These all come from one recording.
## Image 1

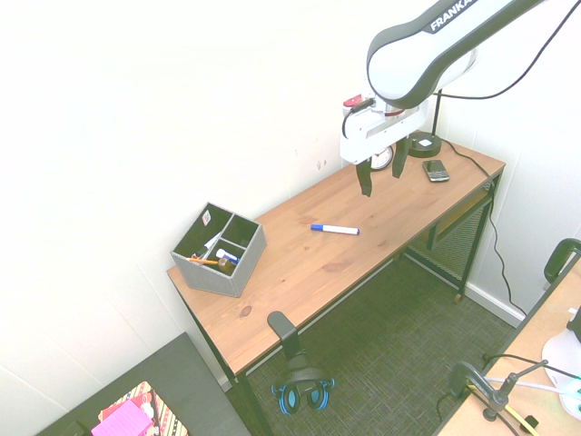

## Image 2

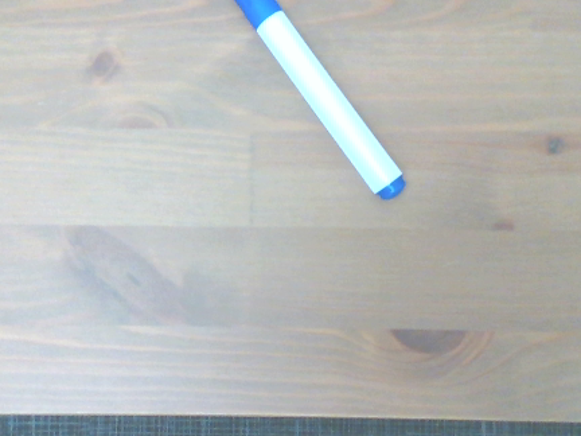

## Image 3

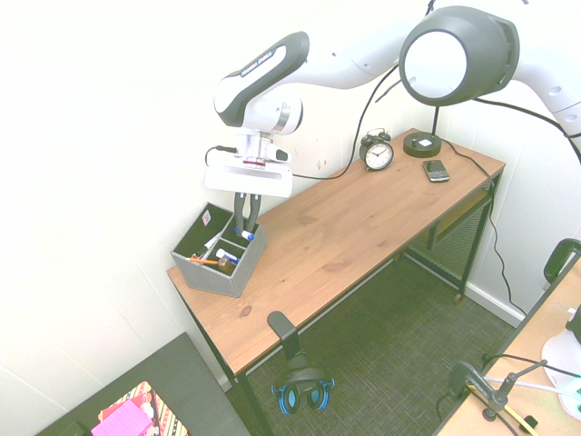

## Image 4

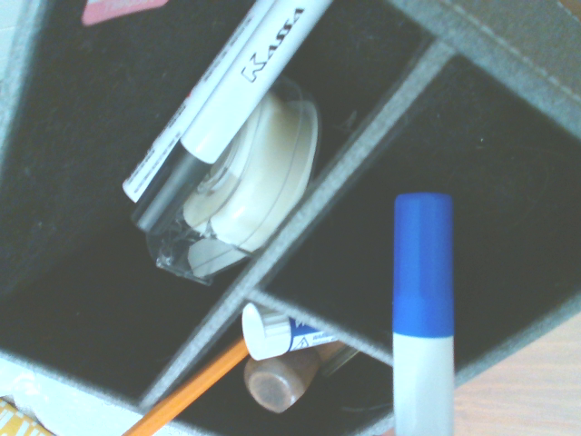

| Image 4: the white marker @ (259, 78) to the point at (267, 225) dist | 4.7 centimeters |
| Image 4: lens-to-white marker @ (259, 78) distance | 17.7 centimeters |
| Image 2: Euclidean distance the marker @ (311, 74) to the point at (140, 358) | 15.0 centimeters |
